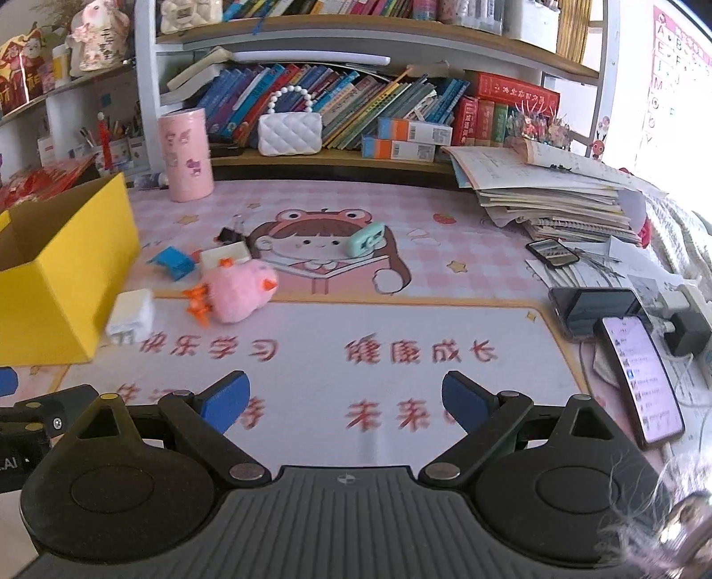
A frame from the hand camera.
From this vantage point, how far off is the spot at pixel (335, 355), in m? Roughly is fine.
0.28
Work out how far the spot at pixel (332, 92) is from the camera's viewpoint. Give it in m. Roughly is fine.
0.58
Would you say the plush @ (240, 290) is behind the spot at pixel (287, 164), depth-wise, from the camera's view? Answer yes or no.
No
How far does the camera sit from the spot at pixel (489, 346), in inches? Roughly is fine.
12
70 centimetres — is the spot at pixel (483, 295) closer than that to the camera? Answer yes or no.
Yes
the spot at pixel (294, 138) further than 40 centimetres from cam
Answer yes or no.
Yes
